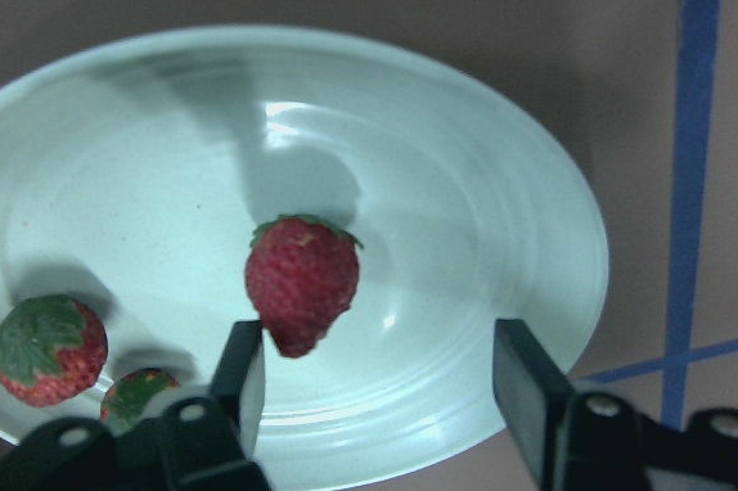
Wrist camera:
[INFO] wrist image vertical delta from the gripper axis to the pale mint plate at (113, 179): 4.4 cm up
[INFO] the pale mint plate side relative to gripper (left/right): left
